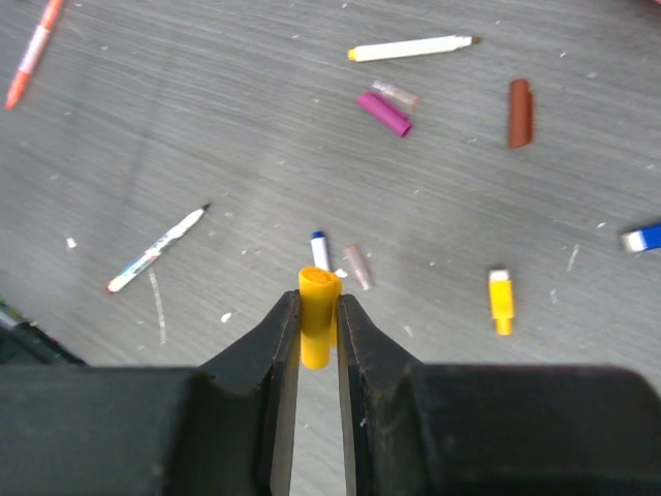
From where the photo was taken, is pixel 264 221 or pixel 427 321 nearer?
pixel 427 321

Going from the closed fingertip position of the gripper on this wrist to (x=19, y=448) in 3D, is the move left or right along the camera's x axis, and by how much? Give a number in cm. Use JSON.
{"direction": "left", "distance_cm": 2.1}

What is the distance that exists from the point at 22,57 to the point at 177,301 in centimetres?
30.8

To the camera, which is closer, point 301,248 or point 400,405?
point 400,405

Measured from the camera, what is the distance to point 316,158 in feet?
1.00

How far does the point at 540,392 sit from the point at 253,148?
1.036ft

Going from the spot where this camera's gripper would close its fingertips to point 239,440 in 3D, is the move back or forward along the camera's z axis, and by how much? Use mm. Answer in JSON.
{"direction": "back", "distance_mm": 96}

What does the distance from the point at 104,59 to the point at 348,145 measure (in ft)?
0.84

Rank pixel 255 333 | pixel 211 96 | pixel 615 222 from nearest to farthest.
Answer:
1. pixel 255 333
2. pixel 615 222
3. pixel 211 96

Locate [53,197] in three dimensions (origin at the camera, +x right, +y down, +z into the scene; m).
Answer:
(-0.274, -0.055, 0.404)

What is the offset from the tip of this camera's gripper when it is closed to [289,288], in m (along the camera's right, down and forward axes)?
(-0.025, 0.010, 0.168)

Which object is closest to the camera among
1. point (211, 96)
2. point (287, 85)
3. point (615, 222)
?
point (615, 222)

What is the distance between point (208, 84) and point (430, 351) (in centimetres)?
27.6

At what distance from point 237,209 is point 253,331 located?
24.0 centimetres

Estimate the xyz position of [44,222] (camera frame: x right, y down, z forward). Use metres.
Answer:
(-0.286, -0.031, 0.410)

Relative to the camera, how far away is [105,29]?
1.225 feet

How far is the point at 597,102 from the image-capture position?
0.24 m

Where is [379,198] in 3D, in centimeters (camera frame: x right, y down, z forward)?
(3.9, -3.9, 29.1)

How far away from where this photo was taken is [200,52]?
0.34 m

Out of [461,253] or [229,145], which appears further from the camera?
[229,145]

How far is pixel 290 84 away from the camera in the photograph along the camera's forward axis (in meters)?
0.31

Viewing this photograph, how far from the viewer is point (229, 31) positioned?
1.079ft

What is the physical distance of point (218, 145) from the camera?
0.34 m

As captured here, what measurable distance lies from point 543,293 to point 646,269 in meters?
0.06

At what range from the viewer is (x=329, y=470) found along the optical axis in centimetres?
31.1

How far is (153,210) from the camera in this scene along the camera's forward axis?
1.185 feet

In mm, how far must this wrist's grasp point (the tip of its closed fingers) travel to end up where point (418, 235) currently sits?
152
